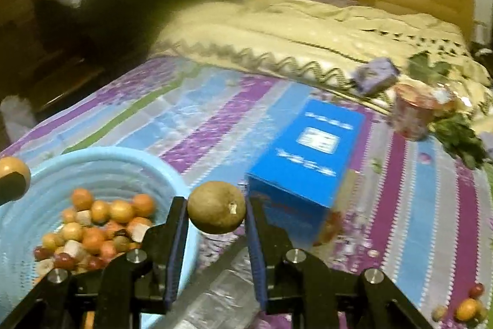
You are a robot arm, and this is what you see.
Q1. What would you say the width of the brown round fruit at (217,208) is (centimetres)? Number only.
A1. 2.6

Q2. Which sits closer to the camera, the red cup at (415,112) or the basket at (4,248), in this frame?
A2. basket

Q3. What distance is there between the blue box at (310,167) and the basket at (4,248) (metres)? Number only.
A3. 0.460

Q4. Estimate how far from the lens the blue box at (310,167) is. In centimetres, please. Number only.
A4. 23.6

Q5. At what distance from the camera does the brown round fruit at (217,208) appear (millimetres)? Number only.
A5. 110

